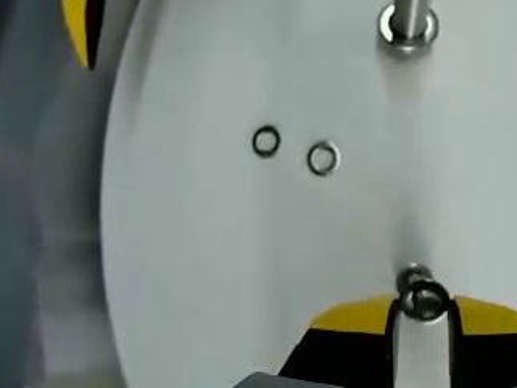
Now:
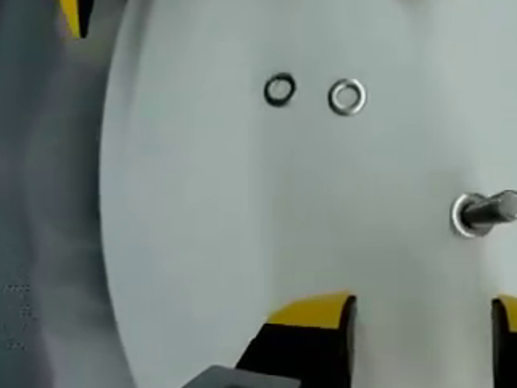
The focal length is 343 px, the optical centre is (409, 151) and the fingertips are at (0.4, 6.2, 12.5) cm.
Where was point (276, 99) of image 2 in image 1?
[262, 150]
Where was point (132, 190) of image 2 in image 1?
[132, 211]
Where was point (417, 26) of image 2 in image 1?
[399, 95]
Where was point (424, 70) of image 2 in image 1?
[397, 142]
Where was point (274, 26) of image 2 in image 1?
[269, 75]
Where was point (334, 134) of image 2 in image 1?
[309, 192]
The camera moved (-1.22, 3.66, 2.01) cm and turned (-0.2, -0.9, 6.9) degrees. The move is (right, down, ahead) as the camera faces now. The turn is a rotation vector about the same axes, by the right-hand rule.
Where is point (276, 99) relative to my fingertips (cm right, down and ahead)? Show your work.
Same point in image 1: (262, 150)
Lens distortion: too large to triangulate
Depth ~ 16.7 cm
Right of the camera ~ -6.8 cm
Down from the camera ~ -2.7 cm
Offset = (right, down, depth) - fingertips = (-6.8, -2.7, 16.7) - (0.4, 6.2, 12.5) = (-7.2, -8.9, 4.2) cm
Between the fingers? no
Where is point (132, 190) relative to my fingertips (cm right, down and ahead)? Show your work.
Same point in image 1: (132, 211)
Lens distortion: too large to triangulate
Depth ~ 15.3 cm
Right of the camera ~ -16.3 cm
Down from the camera ~ 2.3 cm
Offset = (right, down, depth) - fingertips = (-16.3, 2.3, 15.3) - (0.4, 6.2, 12.5) = (-16.7, -3.9, 2.8) cm
Between the fingers? no
